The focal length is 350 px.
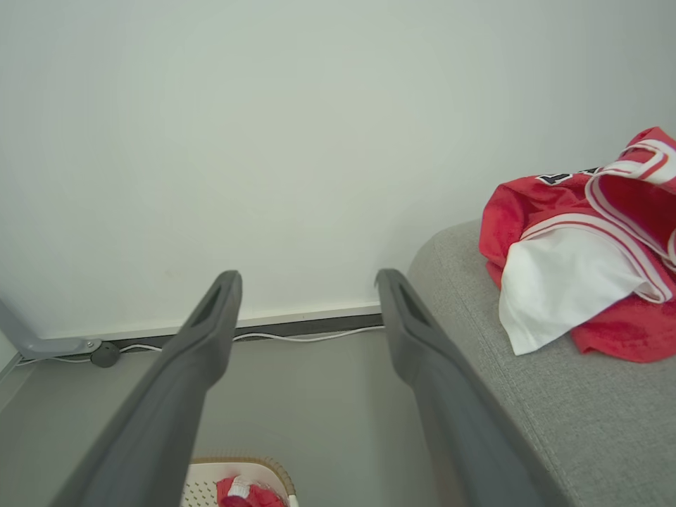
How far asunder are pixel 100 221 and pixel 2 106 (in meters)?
0.23

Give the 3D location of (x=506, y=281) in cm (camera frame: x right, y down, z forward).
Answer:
(13.9, 2.3, 30.6)

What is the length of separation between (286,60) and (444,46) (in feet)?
0.72

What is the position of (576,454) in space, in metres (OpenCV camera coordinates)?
(0.143, 0.121, 0.220)

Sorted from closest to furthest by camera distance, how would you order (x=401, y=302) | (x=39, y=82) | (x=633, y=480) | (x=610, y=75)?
1. (x=401, y=302)
2. (x=633, y=480)
3. (x=39, y=82)
4. (x=610, y=75)

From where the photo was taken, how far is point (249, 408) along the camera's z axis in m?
0.60

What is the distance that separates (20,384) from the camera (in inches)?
26.71

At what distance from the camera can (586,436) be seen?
0.735ft

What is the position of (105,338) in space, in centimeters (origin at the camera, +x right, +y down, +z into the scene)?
(-51.2, 18.9, 71.3)

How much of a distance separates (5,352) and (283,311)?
59.8 cm

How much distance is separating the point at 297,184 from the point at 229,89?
17.9cm

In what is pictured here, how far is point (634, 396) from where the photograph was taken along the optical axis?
231mm

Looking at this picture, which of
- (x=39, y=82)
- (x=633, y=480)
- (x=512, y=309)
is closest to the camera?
(x=633, y=480)

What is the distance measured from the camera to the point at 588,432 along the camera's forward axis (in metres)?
0.23

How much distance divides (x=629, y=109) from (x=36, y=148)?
0.93m

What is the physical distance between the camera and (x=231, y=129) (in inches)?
20.63

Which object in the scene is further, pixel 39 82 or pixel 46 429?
pixel 46 429

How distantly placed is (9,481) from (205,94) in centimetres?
72.4

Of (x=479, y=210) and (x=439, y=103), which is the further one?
(x=479, y=210)

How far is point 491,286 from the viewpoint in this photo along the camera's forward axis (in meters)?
0.35

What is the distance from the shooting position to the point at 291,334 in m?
0.74

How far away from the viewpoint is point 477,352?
310 mm

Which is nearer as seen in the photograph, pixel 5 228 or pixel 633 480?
pixel 633 480
